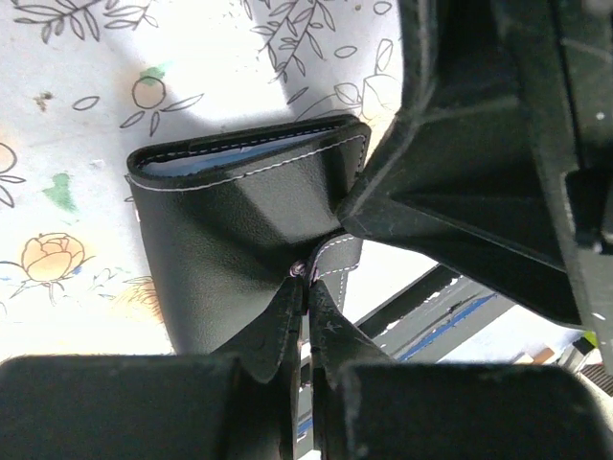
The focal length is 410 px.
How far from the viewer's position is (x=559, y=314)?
0.091 meters

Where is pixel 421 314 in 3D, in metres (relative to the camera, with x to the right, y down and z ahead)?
(0.079, 0.058, 0.280)

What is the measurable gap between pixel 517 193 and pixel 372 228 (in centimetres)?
5.3

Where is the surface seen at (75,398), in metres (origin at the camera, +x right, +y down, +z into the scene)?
(-0.018, 0.013, 0.032)

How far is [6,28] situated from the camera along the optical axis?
0.270 ft

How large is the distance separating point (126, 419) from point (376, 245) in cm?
17.5

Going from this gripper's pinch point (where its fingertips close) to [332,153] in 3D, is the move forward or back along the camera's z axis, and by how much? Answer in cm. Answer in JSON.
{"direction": "back", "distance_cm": 2.1}

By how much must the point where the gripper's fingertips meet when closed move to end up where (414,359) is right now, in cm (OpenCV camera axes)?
(8.6, 8.3, 17.6)

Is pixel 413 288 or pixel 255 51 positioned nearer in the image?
pixel 255 51

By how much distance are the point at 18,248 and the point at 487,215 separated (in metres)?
0.123

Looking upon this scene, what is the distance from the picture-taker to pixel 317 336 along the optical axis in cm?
9.0

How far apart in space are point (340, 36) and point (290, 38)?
0.052ft

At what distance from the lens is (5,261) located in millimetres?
115

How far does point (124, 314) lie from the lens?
149 millimetres

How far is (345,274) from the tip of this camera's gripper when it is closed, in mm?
31

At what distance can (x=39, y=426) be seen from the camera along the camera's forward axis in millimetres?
30

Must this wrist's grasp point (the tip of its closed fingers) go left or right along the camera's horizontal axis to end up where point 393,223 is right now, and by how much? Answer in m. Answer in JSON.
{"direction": "right", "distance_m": 0.027}

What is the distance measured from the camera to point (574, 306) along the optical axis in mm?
89

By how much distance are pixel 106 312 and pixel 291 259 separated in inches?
2.67

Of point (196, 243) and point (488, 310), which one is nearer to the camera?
point (196, 243)

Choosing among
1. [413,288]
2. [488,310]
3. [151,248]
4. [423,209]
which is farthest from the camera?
[488,310]

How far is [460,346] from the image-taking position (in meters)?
0.372

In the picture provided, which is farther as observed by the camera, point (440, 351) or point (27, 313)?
point (440, 351)

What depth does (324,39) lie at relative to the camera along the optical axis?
11.6 centimetres

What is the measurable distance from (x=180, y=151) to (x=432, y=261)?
0.553 feet

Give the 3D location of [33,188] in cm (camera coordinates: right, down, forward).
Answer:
(-7.0, -1.1, 10.5)

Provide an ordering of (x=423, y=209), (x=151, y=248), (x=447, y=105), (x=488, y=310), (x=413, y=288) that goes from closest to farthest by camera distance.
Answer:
(x=447, y=105), (x=423, y=209), (x=151, y=248), (x=413, y=288), (x=488, y=310)
